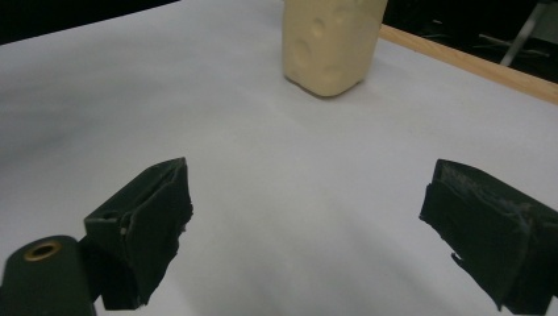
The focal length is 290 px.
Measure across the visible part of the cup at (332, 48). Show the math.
Real size ≈ 9.9 cm
Opposite edges: (282, 48), (374, 48)
Size in the image = 374 - 282 = 92 px
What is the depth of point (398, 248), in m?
0.20
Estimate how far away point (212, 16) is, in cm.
47.4
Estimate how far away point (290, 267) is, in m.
0.19
